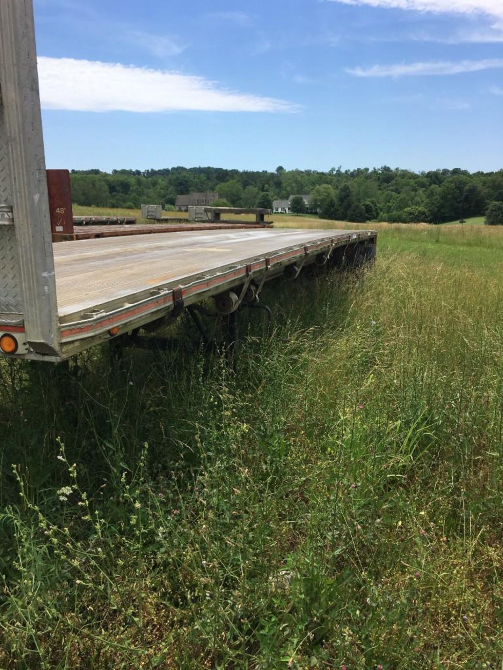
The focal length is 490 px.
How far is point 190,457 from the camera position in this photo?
3.18 metres

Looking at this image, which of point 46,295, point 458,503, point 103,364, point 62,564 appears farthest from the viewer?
point 103,364

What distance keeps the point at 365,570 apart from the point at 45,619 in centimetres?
148

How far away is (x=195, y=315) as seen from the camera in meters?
4.12

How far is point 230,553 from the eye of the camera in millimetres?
2359

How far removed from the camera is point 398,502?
9.39ft

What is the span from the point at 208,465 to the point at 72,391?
4.40ft

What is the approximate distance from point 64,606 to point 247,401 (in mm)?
1895

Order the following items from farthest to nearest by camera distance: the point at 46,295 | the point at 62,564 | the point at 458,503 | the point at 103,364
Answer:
the point at 103,364 → the point at 458,503 → the point at 62,564 → the point at 46,295

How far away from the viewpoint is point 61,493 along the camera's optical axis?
270 cm

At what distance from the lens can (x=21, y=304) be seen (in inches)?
79.6

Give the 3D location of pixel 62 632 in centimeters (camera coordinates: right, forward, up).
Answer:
(-81, 213, -128)

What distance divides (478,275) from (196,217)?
850 centimetres

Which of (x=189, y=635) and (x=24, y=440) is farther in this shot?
(x=24, y=440)

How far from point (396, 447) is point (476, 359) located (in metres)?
1.64

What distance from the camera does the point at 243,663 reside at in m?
2.01

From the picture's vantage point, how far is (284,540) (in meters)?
2.62

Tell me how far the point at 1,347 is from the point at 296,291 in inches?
240

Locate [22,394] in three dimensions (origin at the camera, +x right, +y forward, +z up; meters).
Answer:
(-1.61, 3.47, -0.42)

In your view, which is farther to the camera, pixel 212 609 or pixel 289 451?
pixel 289 451

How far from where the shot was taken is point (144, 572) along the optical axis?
2398mm

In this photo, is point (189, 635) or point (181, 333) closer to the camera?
point (189, 635)

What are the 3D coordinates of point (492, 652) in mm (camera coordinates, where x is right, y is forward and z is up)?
(992, 2033, -1307)
